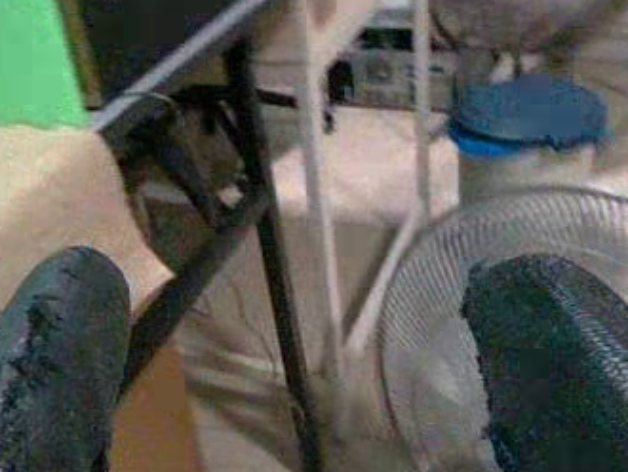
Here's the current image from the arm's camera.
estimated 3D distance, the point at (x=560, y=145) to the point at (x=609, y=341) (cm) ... 117.9
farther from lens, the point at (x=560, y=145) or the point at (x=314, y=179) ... point at (x=560, y=145)
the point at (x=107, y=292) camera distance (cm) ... 9.3
